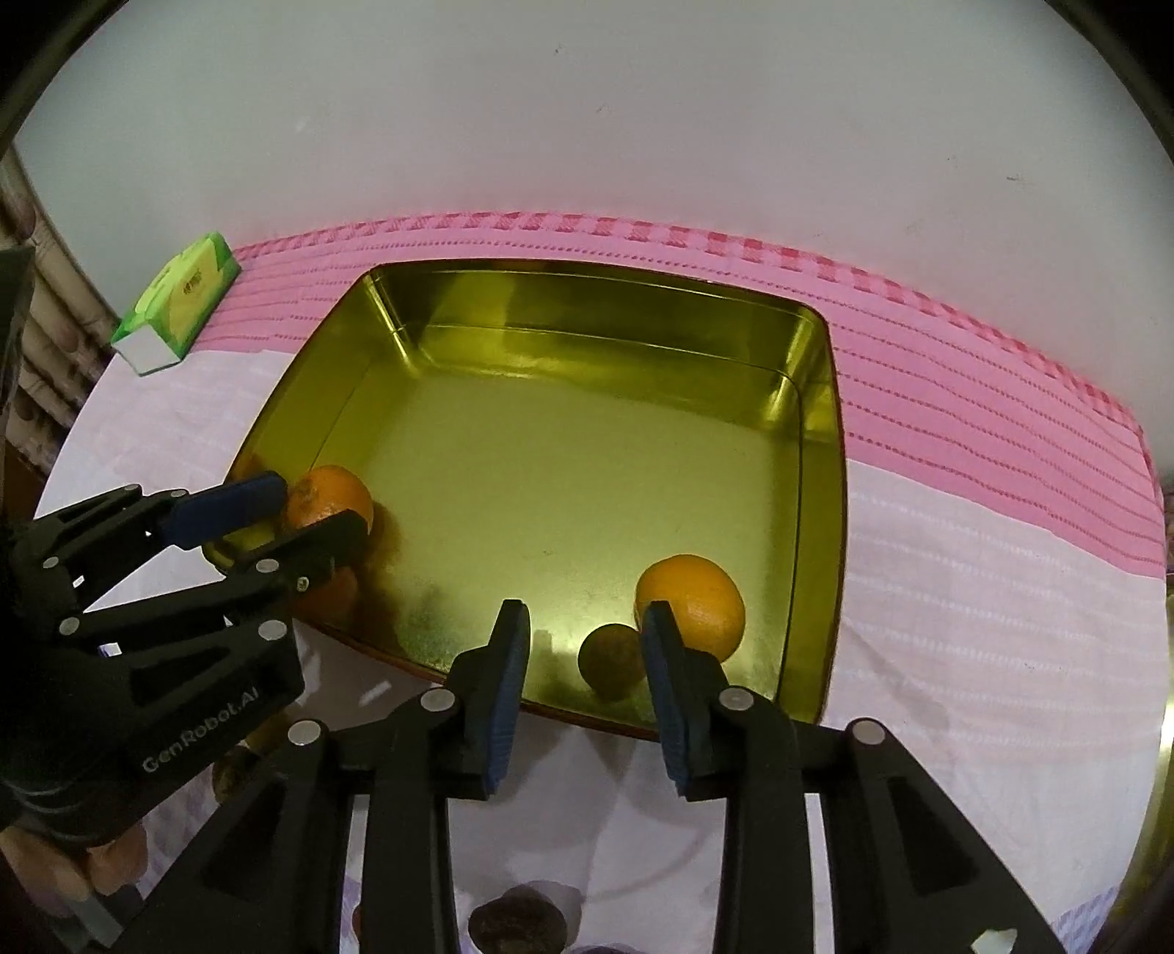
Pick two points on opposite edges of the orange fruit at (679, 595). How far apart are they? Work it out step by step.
Actual span ≈ 3.8 cm
Edge pixels: (639, 577), (744, 624)
Span in the image = √((744 - 639)² + (624 - 577)²) = 115 px
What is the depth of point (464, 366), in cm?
22.8
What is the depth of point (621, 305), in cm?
20.3
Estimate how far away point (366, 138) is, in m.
0.242
